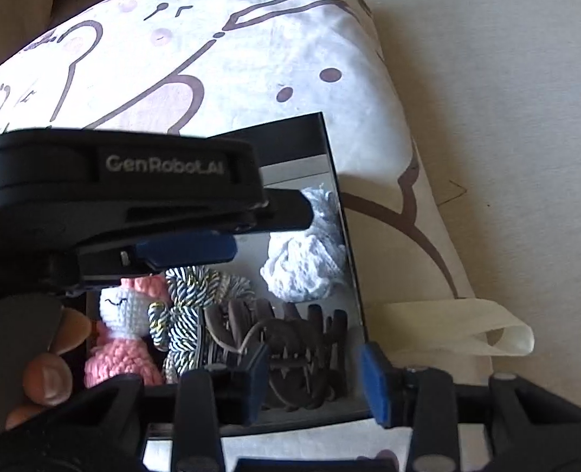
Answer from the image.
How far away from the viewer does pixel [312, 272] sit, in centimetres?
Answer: 23cm
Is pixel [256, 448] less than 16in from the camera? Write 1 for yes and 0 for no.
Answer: 1
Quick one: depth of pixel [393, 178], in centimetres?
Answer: 30cm
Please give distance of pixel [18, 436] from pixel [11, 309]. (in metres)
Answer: 0.05m
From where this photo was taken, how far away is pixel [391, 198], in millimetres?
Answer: 292mm
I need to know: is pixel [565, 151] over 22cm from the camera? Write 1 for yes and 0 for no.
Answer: 1
